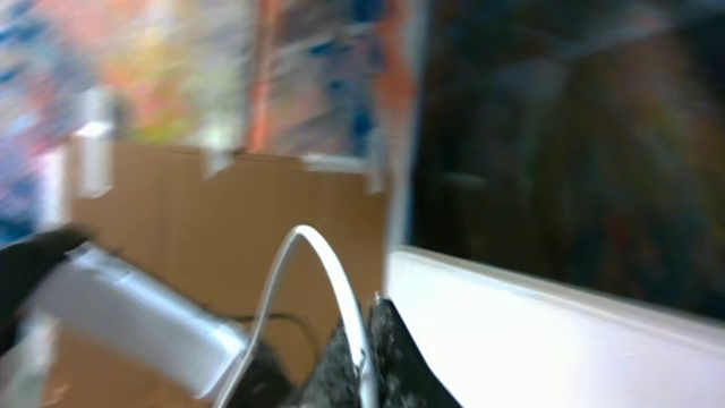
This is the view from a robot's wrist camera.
point [415, 111] vs point [233, 214] farther	point [415, 111]
point [273, 98] or point [552, 277] farther away	point [273, 98]
point [203, 282] to point [273, 98] dist (millimeters)	517
